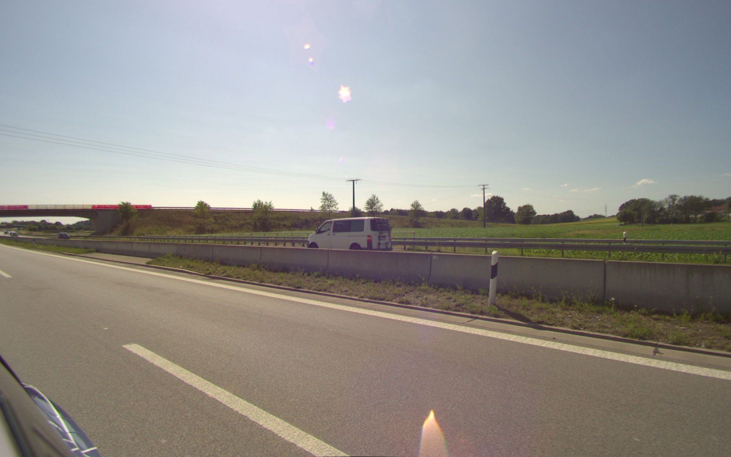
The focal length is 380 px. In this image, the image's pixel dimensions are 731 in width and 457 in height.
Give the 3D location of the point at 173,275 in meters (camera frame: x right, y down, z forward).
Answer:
(-6.47, 1.64, 13.16)

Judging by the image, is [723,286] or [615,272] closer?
[723,286]

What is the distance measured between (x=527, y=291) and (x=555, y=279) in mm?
527

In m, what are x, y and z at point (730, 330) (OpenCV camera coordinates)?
(4.92, 1.33, 5.05)

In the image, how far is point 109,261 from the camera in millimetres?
19949

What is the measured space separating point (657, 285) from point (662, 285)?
0.22 feet

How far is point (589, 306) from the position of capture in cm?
644

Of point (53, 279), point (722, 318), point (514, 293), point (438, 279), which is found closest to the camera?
point (722, 318)

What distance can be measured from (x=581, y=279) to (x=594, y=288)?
0.83ft

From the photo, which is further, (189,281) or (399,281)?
(189,281)

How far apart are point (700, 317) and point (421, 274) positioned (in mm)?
4957

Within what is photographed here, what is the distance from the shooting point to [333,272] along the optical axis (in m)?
10.9

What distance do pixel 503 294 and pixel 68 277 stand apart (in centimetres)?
1401

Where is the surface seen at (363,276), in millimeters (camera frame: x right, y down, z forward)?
(106, 1267, 10048)

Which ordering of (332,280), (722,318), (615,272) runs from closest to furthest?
(722,318)
(615,272)
(332,280)

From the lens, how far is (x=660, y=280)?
6.09 meters

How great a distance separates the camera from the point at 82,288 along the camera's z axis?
34.4ft

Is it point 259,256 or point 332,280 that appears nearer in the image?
point 332,280

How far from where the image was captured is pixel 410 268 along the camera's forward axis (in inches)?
365

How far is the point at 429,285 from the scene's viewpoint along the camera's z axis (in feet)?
28.3

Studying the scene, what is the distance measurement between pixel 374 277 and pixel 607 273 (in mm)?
5101

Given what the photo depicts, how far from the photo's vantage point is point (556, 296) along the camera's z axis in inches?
272

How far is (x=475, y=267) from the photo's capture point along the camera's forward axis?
26.9 ft
